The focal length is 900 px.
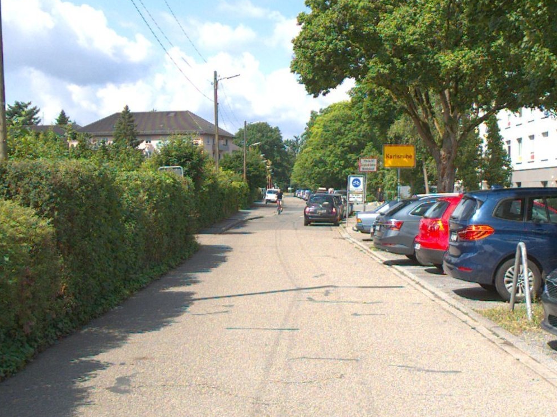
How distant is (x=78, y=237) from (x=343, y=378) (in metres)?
3.94

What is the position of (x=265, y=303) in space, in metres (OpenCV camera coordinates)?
(-0.19, 1.29, 12.93)

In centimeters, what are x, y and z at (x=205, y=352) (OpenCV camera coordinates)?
(-71, 133, 877)

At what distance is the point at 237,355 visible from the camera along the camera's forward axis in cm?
863

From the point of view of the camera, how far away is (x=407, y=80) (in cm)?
2345

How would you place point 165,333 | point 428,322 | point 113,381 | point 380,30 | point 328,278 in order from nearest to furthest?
point 113,381 → point 165,333 → point 428,322 → point 328,278 → point 380,30

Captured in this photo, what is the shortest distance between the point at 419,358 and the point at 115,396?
10.2ft

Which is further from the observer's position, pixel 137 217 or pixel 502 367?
pixel 137 217

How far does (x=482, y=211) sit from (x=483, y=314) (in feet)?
6.82

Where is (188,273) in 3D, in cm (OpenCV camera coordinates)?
(-176, 120, 1770)

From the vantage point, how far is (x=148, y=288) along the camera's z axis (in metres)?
14.7

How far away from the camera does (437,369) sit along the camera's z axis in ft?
26.5

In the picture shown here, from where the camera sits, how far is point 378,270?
18932mm

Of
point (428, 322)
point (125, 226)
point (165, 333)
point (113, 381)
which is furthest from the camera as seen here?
point (125, 226)

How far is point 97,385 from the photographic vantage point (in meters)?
7.28

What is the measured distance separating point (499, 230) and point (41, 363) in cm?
730

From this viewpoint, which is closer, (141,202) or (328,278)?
(141,202)

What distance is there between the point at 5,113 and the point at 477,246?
672 centimetres

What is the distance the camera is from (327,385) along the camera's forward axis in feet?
24.2

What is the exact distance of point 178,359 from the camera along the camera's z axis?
8377 mm

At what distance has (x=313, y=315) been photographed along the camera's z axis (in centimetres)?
1163

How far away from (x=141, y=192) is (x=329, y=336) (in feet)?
19.8

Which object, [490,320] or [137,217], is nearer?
[490,320]
